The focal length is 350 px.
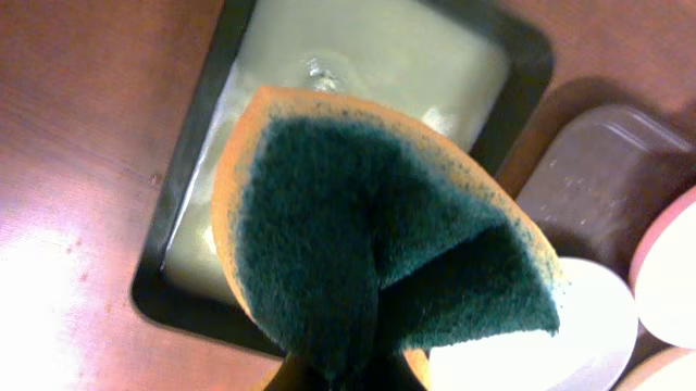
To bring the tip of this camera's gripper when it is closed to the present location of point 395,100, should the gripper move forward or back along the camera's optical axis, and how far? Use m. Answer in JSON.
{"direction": "forward", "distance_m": 0.143}

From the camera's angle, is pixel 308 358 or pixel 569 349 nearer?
pixel 308 358

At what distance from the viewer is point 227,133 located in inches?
9.12

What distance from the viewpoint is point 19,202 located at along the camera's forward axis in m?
0.237

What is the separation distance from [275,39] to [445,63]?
0.363 feet

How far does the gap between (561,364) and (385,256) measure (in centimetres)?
36.1

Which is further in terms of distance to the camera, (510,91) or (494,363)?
(494,363)

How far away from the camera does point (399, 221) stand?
0.253ft

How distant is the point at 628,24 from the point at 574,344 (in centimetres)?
27.7

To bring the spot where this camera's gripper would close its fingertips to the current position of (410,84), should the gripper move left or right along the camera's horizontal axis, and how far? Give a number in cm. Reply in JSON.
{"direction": "right", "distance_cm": 4.2}

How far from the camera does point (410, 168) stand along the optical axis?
0.078 meters

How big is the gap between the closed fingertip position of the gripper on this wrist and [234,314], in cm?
20.0

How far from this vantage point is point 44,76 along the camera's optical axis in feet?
0.704

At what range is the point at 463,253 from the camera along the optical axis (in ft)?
0.257

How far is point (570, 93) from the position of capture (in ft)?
0.831

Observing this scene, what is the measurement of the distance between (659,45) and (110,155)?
38.9 cm

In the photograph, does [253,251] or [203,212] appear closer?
[253,251]

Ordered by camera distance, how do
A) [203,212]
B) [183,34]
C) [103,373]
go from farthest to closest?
[103,373] → [203,212] → [183,34]

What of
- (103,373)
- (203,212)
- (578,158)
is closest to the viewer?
(203,212)

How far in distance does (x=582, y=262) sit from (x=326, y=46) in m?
0.266

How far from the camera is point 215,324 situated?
0.827 feet

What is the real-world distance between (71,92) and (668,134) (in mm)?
418

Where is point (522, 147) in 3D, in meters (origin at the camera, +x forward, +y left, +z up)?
(0.263, -0.130, 0.037)

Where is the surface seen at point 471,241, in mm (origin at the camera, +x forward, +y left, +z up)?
(78, -27, -10)

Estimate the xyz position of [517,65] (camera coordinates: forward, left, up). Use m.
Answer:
(0.234, -0.113, 0.088)

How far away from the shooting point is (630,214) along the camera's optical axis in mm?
290

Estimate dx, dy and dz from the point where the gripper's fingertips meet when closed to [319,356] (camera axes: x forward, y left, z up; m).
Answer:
(-0.031, 0.004, 0.004)
